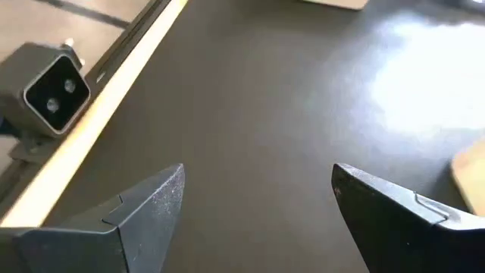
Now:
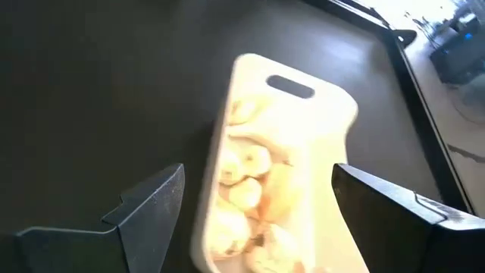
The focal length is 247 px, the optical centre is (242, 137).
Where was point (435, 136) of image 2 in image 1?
out of view
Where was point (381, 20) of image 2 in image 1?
out of view
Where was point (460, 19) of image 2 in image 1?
out of view
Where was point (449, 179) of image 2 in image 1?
out of view
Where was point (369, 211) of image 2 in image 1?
on the gripper
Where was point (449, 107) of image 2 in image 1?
out of view
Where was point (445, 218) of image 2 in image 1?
on the gripper
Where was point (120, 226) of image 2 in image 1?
on the gripper
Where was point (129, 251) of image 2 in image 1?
on the gripper
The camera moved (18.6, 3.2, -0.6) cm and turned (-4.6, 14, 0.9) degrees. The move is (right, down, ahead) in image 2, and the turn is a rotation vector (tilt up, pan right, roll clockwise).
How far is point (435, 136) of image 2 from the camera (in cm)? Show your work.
In image 1: out of view, so can't triangulate
Estimated depth ≈ 41.8 cm
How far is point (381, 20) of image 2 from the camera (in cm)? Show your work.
In image 1: out of view, so can't triangulate
Estimated depth ≈ 57.6 cm
